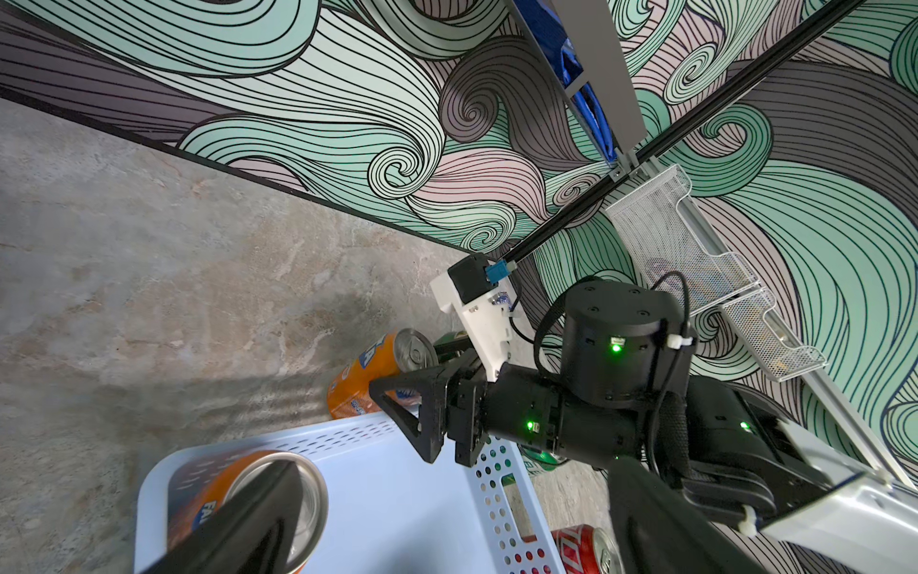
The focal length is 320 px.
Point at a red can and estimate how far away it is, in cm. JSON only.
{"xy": [588, 551], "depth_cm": 35.1}
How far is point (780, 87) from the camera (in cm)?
63.0
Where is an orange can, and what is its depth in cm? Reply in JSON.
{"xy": [399, 353], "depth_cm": 28.9}
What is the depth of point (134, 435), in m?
0.225
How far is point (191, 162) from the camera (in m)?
0.365
